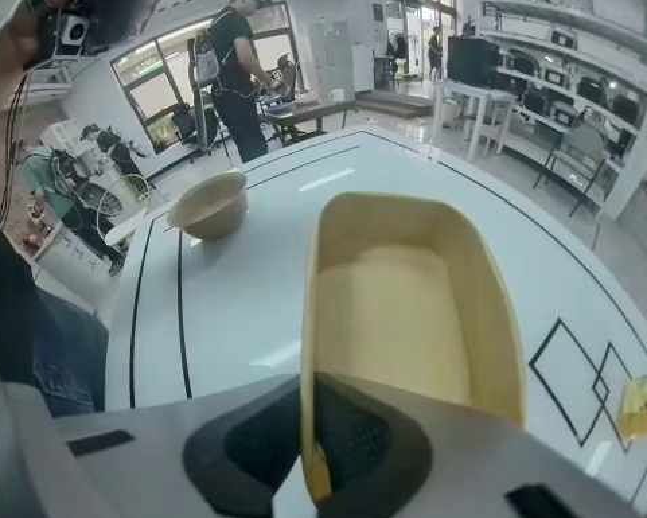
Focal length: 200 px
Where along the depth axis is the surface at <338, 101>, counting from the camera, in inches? 54.8
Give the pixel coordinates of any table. <219, 296>
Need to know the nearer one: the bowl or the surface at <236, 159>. bowl
